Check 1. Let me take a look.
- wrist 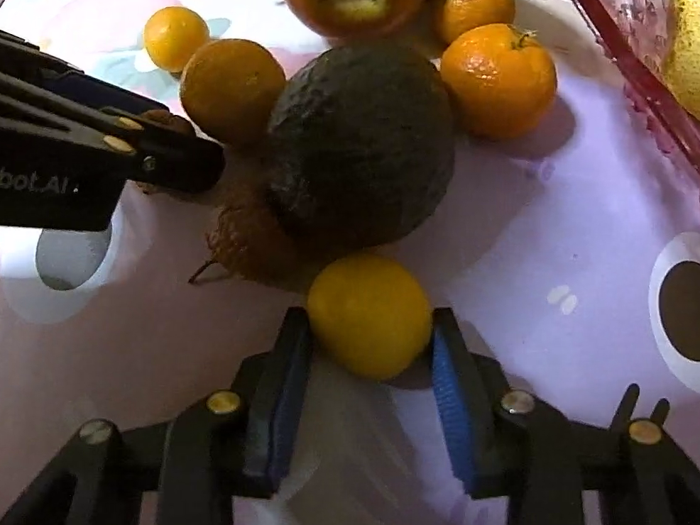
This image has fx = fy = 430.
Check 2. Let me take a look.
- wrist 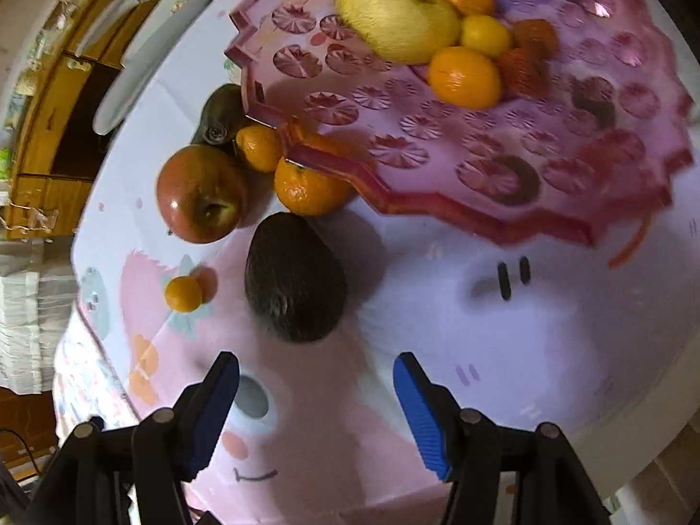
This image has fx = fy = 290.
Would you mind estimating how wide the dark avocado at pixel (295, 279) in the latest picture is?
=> About 2.8in.
